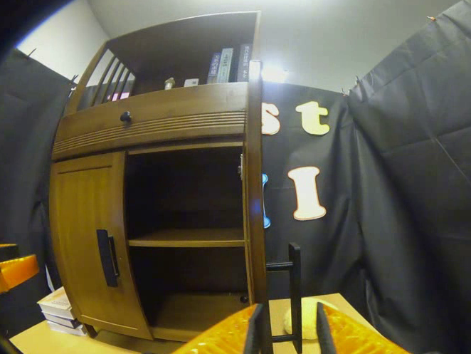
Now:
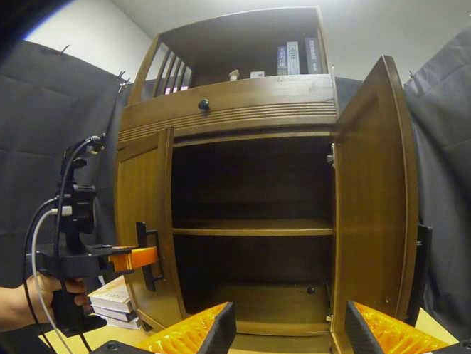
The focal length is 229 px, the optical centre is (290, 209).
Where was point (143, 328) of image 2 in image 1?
[88, 334]
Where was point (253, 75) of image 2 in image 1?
[187, 83]
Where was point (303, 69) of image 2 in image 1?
[232, 76]
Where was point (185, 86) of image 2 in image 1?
[125, 94]
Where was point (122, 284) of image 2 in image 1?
[64, 293]
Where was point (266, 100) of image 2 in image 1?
[182, 111]
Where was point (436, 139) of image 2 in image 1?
[376, 145]
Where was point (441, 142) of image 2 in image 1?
[380, 147]
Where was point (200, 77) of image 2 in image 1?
[141, 85]
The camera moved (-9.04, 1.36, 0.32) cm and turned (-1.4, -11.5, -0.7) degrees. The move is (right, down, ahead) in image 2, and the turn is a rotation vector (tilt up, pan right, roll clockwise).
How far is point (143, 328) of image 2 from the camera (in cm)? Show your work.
Match in image 1: (88, 334)
Lens distortion: too large to triangulate
Depth ~ 51.3 cm
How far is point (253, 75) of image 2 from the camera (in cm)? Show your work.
Match in image 1: (187, 83)
Lens distortion: too large to triangulate
Depth ~ 71.0 cm
